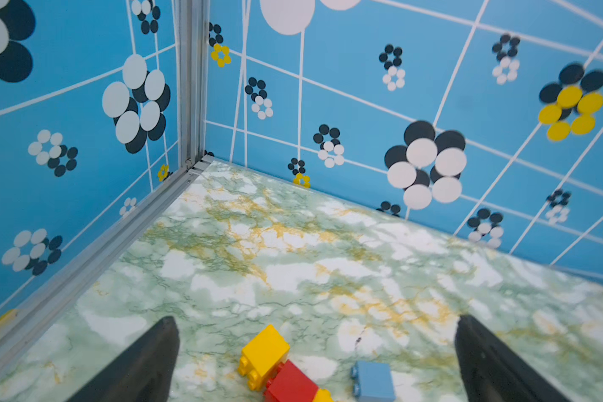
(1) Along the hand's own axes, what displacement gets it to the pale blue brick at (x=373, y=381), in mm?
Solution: 66 mm to the right; 236 mm down; 111 mm forward
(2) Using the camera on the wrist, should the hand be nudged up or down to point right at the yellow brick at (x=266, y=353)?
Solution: Down
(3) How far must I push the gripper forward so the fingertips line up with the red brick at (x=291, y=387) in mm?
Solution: 89 mm
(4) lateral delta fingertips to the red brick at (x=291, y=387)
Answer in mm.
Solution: 19 mm to the left
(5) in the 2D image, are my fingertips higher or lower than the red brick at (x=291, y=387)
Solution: Higher
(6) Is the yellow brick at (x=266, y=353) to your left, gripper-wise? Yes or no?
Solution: Yes
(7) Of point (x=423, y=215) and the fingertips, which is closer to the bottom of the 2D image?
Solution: The fingertips
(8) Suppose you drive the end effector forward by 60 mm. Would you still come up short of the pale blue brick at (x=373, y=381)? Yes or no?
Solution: Yes
